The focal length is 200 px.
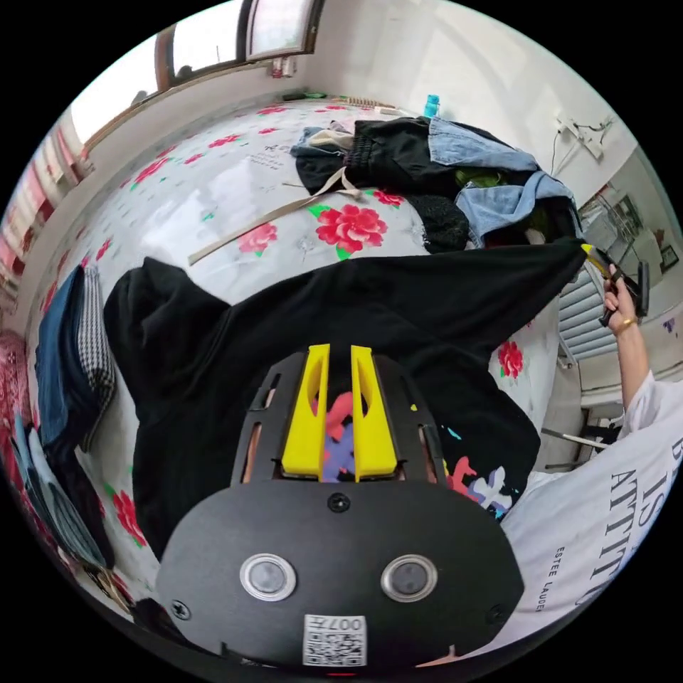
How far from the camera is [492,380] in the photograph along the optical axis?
0.363m

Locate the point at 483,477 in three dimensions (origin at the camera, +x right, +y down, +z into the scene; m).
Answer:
(0.297, 0.276, 0.312)

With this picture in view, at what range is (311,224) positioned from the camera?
1.511 ft

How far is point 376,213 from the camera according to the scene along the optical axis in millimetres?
503

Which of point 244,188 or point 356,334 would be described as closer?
point 356,334

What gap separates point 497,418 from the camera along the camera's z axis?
35.2 cm

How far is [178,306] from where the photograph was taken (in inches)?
11.20

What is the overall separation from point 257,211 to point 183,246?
0.766 feet

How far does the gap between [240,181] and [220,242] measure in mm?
326

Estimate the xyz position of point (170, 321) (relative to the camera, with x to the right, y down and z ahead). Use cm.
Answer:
(-30.9, -4.7, 27.3)

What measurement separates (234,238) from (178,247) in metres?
0.187

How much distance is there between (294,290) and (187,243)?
0.393 metres

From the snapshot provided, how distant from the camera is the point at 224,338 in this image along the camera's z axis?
323mm

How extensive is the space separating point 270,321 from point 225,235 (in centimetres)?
31.7

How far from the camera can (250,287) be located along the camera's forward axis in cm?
39.3

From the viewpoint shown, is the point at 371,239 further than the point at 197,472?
Yes

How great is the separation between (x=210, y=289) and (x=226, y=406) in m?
0.261

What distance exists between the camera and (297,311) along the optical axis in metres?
0.354

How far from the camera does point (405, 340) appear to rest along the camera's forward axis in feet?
1.137

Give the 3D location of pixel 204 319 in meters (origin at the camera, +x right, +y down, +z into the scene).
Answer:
(-0.261, -0.053, 0.317)
